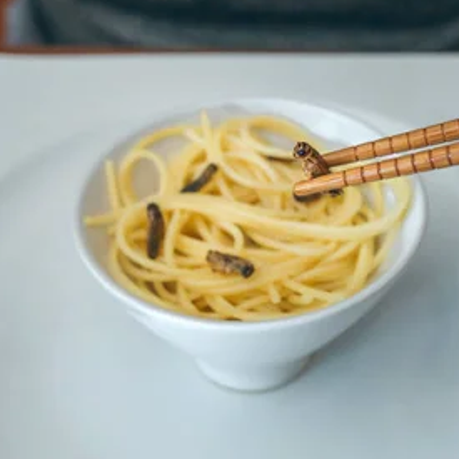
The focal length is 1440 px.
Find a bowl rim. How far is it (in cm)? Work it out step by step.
Location: (239, 324)
Edge pixels: (72, 217), (423, 237)
Span in the image = √((423 - 72)² + (237 - 217)²) = 352 px
Physical span ≈ 11.2 cm
Depth = focal length × physical span / span in the image = 1440 × 11.2 / 352 = 45.8 cm
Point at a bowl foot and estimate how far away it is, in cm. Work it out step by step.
Location: (252, 374)
Edge pixels: (206, 376), (302, 371)
Span in the image = √((302 - 206)² + (376 - 371)²) = 96 px
Physical span ≈ 3.2 cm
Depth = focal length × physical span / span in the image = 1440 × 3.2 / 96 = 48.0 cm
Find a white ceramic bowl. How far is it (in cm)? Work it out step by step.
Location: (251, 339)
Edge pixels: (100, 282), (418, 242)
Span in the image = √((418 - 100)² + (282 - 242)²) = 321 px
Physical span ≈ 10.0 cm
Depth = focal length × physical span / span in the image = 1440 × 10.0 / 321 = 44.9 cm
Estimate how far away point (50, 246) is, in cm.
53.1
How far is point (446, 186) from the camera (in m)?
0.56
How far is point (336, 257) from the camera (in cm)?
49.2
